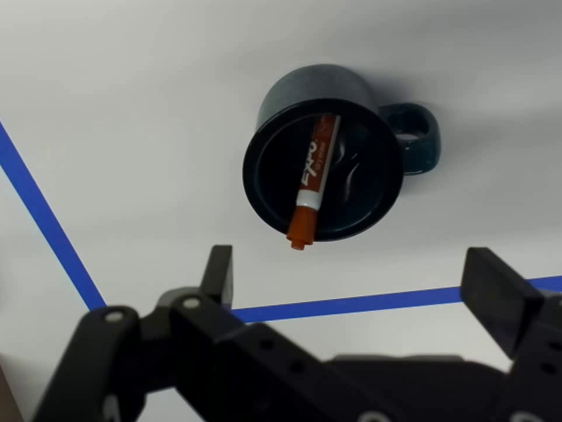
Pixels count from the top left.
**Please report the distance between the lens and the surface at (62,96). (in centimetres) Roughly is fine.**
approximately 35 cm

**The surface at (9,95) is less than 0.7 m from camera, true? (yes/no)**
yes

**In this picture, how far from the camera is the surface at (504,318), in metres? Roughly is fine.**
approximately 0.13 m

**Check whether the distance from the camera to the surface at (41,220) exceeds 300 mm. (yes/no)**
yes

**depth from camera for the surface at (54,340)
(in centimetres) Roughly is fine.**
approximately 53 cm

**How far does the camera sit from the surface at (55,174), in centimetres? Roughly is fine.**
approximately 39 cm

